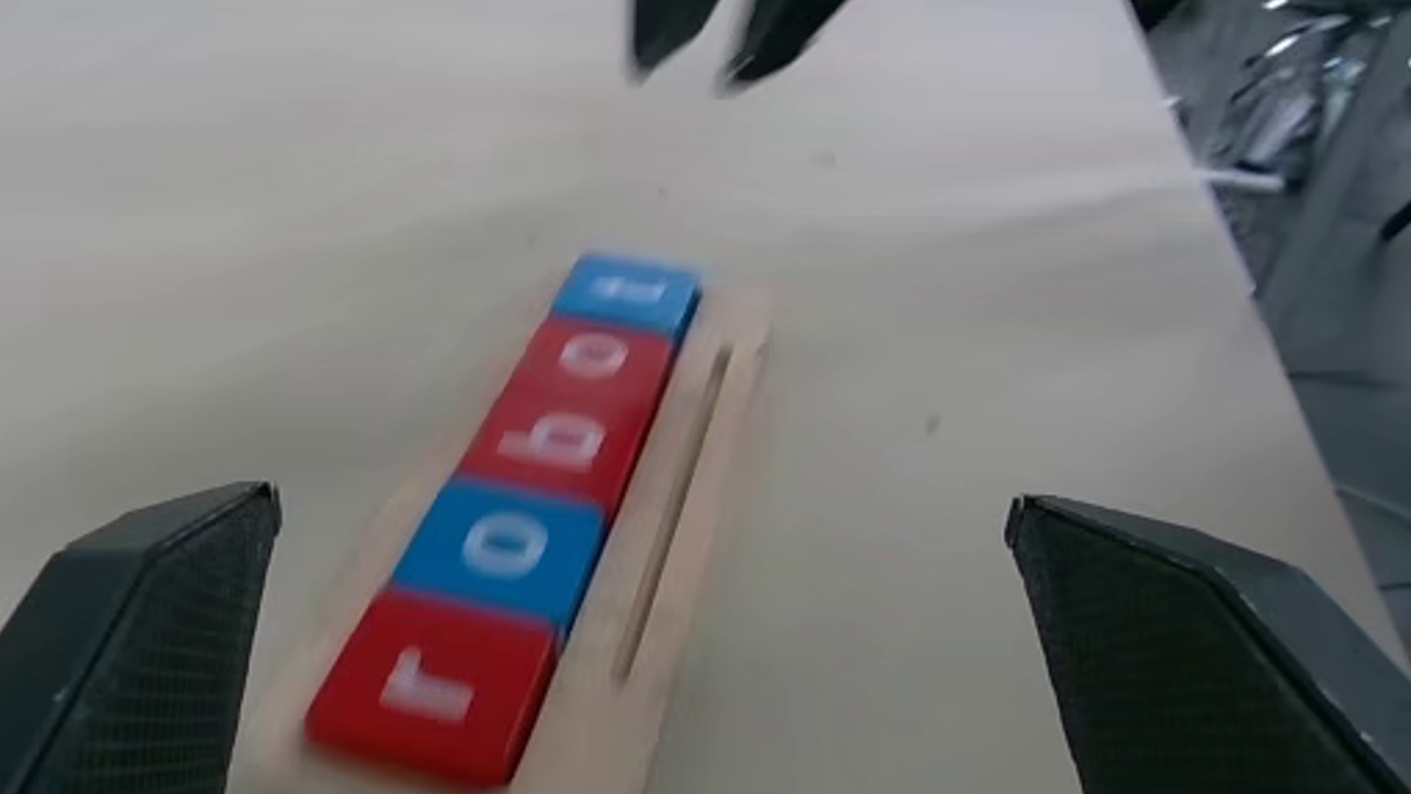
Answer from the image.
> To get to the block at pixel 432,690, what vertical direction in the photo does the blue tile need to move in? Answer in JSON.
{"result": "down"}
> Is the block at pixel 432,690 narrow enough for fingers limited to a 20 millimetres opening? Answer in JSON.
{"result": false}
> Which way does the block at pixel 432,690 need to move relative to the camera to reach the blue tile, farther or closer? Answer in JSON.
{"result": "farther"}
> answer left or right: which way must the block at pixel 432,690 move to be horizontally centred in the image? Answer in JSON.
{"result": "right"}
